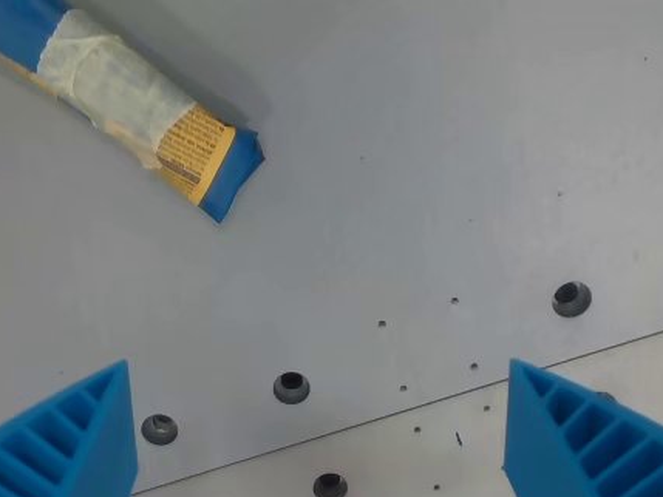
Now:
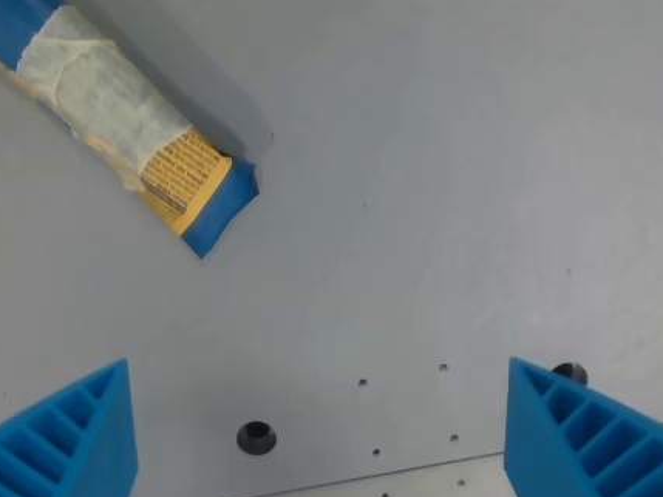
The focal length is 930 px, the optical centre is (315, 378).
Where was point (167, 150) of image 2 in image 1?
[177, 127]
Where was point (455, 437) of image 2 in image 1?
[474, 365]
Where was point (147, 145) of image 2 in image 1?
[159, 125]
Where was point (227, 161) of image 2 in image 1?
[231, 130]
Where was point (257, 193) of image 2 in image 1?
[263, 159]
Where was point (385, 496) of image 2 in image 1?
[417, 429]
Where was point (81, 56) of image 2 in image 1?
[91, 52]
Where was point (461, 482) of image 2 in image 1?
[486, 407]
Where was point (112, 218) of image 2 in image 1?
[136, 198]
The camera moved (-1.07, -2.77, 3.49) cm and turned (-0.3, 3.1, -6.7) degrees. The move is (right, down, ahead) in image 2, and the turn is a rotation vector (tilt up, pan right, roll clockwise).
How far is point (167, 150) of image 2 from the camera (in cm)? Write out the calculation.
Match in image 1: (177, 127)
Lens distortion: small
Corrected for the turn = (177, 127) rotated by (0.3, -3.1, 6.7) degrees = (156, 102)
Disparity in y = 102 - 150 = -48 px
Pixels from centre = 102 - 378 = -276 px
Depth = (focal length * move down - pixels from centre * move ahead) / disparity = (930 * (-2.77) - (-276) * 3.49) / (-48) = (-2576.1 - (-963.24)) / (-48) = -1612.86 / (-48) = 33.6 cm
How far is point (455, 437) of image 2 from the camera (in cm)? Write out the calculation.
Match in image 1: (474, 365)
Lens distortion: small
Corrected for the turn = (474, 365) rotated by (0.3, -3.1, 6.7) degrees = (423, 376)
Disparity in y = 376 - 437 = -61 px
Pixels from centre = 376 - 378 = -2 px
Depth = (focal length * move down - pixels from centre * move ahead) / disparity = (930 * (-2.77) - (-2) * 3.49) / (-61) = (-2576.1 - (-6.98)) / (-61) = -2569.12 / (-61) = 42.1 cm
